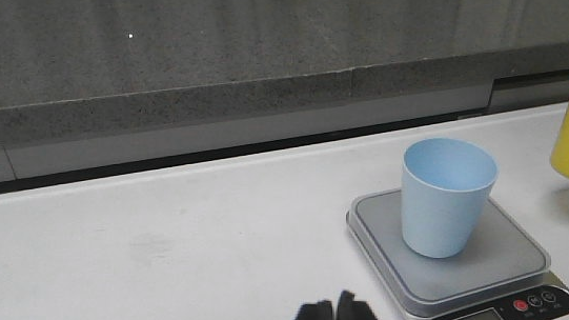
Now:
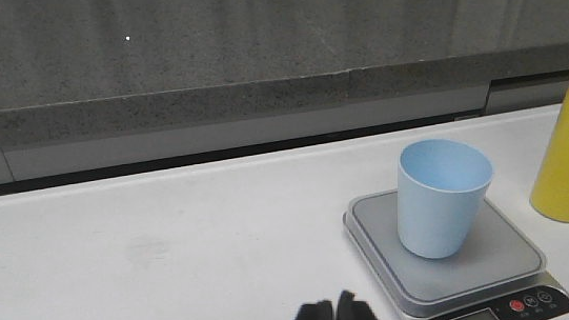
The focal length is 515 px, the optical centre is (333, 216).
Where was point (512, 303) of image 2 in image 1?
[516, 303]
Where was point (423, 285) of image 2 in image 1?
[427, 285]
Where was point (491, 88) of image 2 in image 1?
[494, 87]
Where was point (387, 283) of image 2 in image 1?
[390, 283]
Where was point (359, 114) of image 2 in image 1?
[362, 112]
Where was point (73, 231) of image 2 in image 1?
[75, 229]
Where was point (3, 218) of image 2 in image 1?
[5, 216]
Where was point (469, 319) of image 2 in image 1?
[473, 319]
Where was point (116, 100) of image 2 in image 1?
[118, 98]
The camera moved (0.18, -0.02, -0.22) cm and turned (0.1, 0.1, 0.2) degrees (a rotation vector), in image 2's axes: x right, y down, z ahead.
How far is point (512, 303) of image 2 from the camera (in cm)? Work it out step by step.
In image 1: (516, 303)
Lens distortion: small
With the camera's turn undone = (516, 303) rotated by (-0.1, -0.1, -0.2) degrees = (515, 303)
Parallax in x = 515 - 512 = 3 px, too small to triangulate
Depth ~ 43.2 cm
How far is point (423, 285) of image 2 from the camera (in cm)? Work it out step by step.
In image 1: (427, 285)
Lens distortion: small
With the camera's turn undone = (427, 285) rotated by (-0.1, -0.1, -0.2) degrees = (426, 286)
Parallax in x = 426 - 423 = 3 px, too small to triangulate
Depth ~ 42.5 cm
